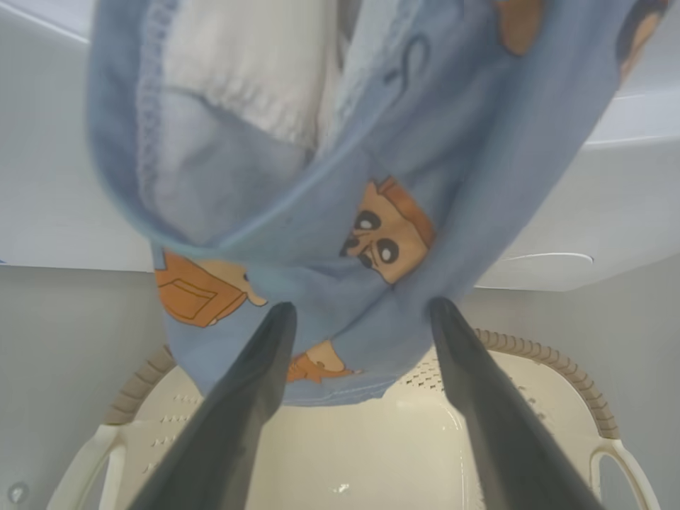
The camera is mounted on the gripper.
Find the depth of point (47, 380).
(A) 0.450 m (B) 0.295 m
B
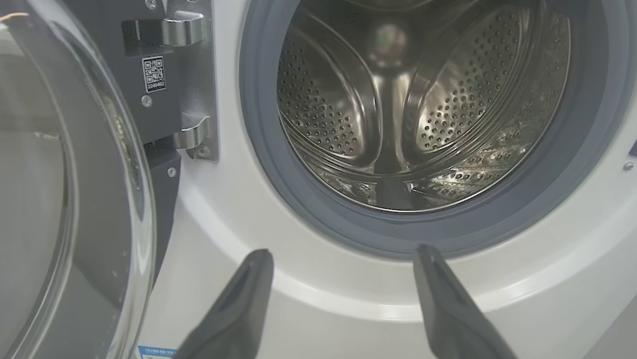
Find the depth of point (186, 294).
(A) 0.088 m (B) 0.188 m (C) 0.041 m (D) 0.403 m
D
